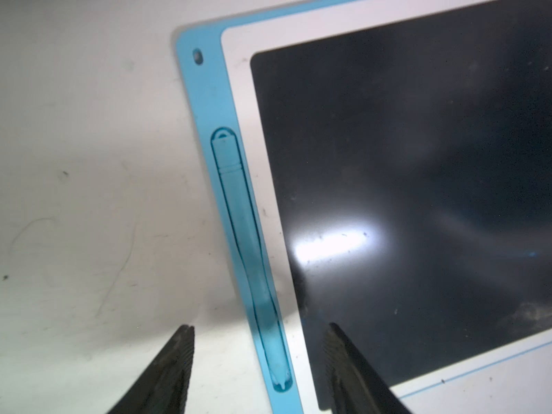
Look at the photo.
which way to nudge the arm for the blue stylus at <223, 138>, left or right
left
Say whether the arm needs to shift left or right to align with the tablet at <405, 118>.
right
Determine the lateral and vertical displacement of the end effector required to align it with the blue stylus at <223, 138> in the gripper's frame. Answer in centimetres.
left: 1.4 centimetres, then up: 6.8 centimetres
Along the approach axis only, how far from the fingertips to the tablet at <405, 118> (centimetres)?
around 4.3 centimetres
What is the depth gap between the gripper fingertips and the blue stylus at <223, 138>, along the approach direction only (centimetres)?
around 3.0 centimetres
